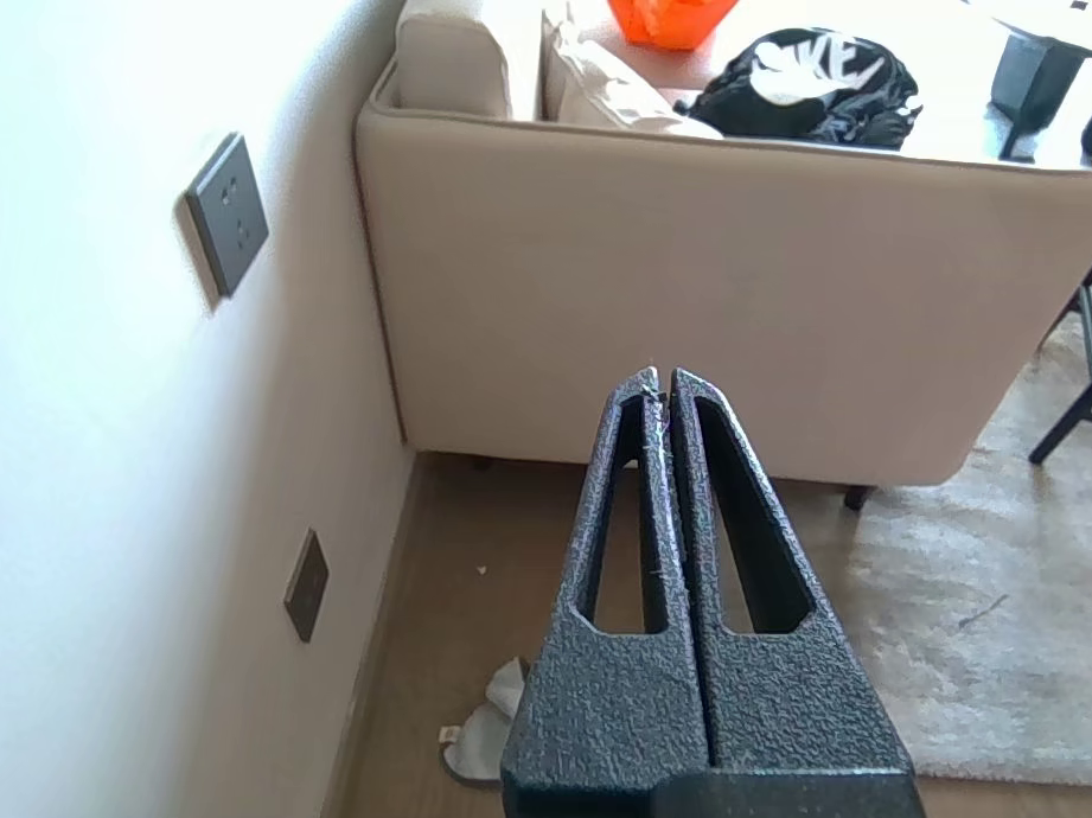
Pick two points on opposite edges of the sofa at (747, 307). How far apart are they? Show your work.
True span ≈ 83.3 cm
Opposite edges: (370, 244), (1026, 354)
Span in pixels = √((1026 − 370)² + (354 − 244)²) = 665 px
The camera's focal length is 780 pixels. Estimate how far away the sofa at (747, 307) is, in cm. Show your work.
Depth = focal length × true span ÷ span in pixels = 780 × 83.3 ÷ 665 = 97.7 cm
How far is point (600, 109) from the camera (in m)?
0.983
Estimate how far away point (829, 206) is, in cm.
83.9
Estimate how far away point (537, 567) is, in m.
1.233
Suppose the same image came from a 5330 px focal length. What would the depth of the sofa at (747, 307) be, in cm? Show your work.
Depth = focal length × true span ÷ span in pixels = 5330 × 83.3 ÷ 665 = 667.7 cm
